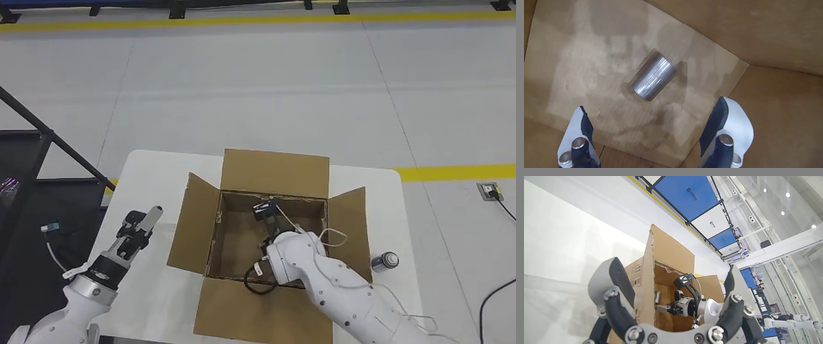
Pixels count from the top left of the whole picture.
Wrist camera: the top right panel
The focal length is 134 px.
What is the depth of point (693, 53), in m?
0.193
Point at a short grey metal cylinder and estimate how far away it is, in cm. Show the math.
Location: (653, 78)
Opposite edges: (635, 93), (667, 59)
Size in pixels = √((667 − 635)² + (93 − 59)²) = 47 px
Actual size ≈ 6.0 cm
Distance = focal length × actual size ÷ size in pixels = 134 × 6.0 ÷ 47 = 17.1 cm
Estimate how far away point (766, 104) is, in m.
0.151
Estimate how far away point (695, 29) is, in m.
0.178
